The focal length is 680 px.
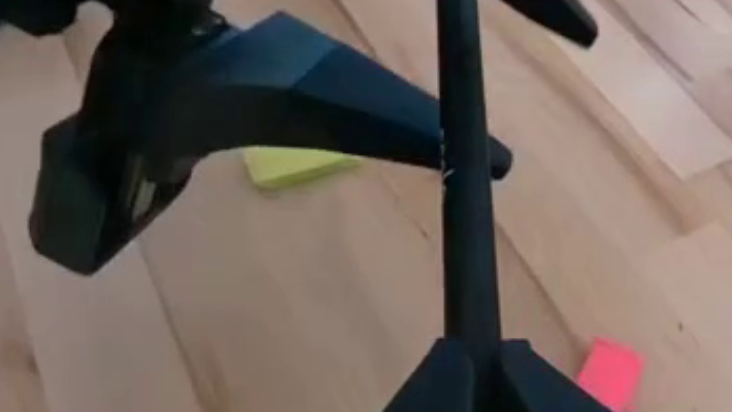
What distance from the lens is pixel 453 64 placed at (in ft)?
0.460

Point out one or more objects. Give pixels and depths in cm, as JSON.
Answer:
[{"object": "black pen", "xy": [463, 228], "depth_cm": 11.6}]

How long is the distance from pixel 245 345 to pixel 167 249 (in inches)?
2.16

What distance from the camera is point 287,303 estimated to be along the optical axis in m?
0.265

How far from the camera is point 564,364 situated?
9.88 inches

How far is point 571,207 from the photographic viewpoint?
0.975 feet

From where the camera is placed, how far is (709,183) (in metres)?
0.308

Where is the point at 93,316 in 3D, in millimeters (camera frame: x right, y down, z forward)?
(-100, 41, 260)

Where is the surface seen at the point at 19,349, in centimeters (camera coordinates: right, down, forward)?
(-12.3, 5.2, 25.1)

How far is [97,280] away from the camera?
0.269 m

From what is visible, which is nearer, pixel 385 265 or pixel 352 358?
pixel 352 358

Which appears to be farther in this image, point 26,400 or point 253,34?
point 26,400

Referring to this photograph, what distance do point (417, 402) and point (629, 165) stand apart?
266mm

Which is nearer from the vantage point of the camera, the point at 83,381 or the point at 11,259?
the point at 83,381

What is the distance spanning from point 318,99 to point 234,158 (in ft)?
0.541

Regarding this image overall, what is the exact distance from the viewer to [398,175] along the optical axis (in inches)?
12.02

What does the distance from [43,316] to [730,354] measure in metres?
0.264

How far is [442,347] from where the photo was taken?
99 mm
